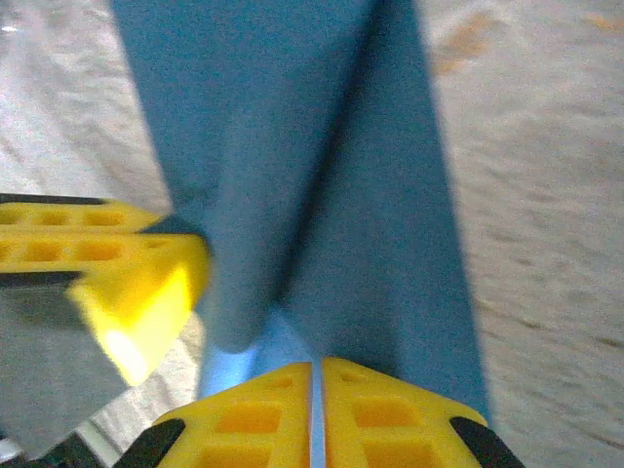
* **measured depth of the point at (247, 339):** 107 mm
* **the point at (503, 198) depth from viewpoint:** 60 mm
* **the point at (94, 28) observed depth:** 136 mm
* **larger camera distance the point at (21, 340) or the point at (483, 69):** the point at (21, 340)
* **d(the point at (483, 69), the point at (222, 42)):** 62 mm
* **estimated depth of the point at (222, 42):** 91 mm
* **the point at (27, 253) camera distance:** 93 mm
